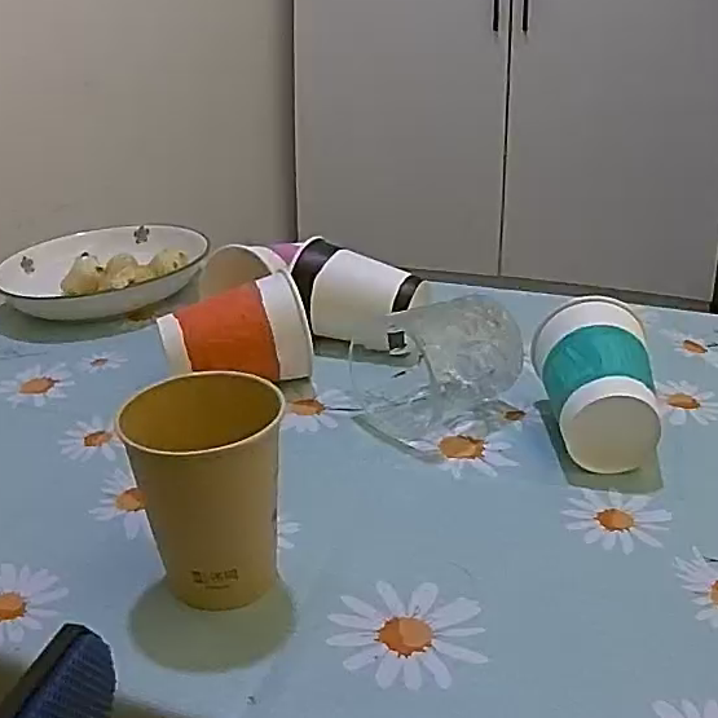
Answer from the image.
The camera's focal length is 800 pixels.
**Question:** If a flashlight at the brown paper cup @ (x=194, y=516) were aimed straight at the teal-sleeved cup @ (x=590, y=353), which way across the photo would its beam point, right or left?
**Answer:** right

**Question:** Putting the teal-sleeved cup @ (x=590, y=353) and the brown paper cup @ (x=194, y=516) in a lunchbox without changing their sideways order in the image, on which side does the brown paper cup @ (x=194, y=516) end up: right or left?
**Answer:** left

